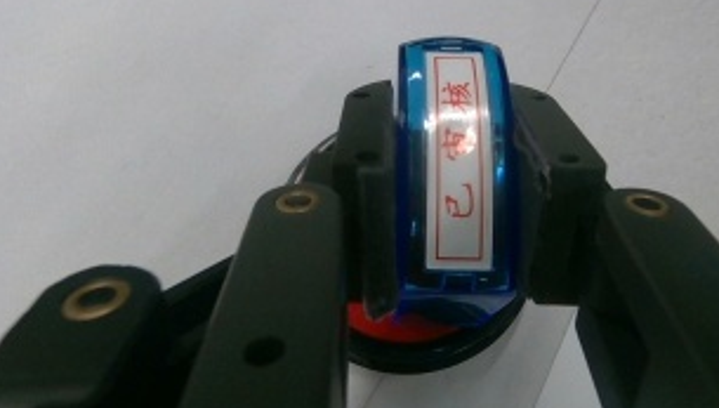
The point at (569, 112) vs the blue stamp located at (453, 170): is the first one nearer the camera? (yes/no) No.
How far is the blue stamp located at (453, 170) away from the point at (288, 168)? 6.9 cm.
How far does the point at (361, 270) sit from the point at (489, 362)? 5.9 cm.
